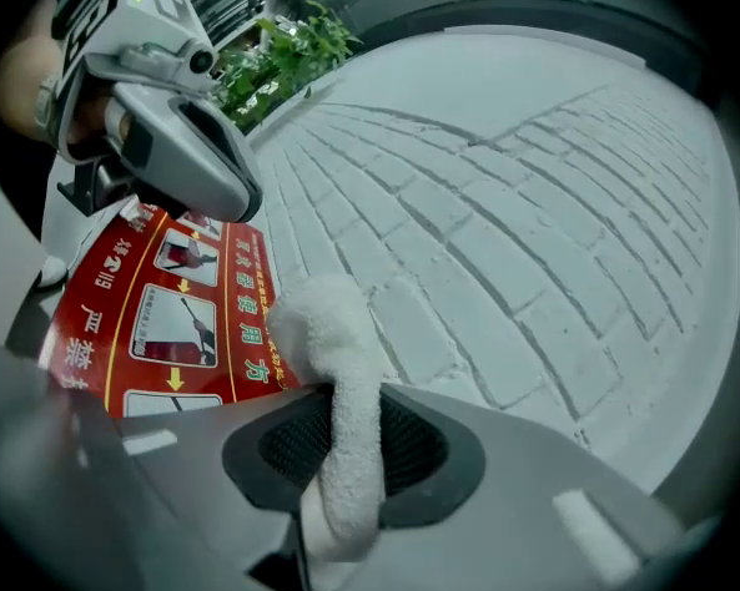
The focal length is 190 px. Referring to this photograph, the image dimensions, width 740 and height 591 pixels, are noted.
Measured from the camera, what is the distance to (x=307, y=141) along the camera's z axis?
1.748 ft

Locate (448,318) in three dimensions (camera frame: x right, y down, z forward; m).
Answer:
(0.083, 0.024, 0.190)

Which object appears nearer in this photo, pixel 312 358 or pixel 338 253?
pixel 312 358

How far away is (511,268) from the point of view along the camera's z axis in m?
0.18

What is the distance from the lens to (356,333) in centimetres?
9.7

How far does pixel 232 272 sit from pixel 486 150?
1.328ft

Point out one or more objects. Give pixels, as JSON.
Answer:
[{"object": "cloth", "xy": [338, 392]}]

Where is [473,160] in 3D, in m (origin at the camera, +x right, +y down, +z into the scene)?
(0.165, -0.210, 0.236)

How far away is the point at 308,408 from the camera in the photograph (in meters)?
0.07

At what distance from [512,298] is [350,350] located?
0.573 ft

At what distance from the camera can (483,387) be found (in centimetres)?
15.5

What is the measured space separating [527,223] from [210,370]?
33.8 cm

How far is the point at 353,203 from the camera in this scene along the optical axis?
12.11 inches

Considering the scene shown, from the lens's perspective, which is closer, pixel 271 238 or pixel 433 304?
pixel 433 304

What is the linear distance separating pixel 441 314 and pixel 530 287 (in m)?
0.10

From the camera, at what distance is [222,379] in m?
0.10

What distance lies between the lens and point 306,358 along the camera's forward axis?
99 mm

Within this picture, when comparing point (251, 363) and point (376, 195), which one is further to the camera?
point (376, 195)
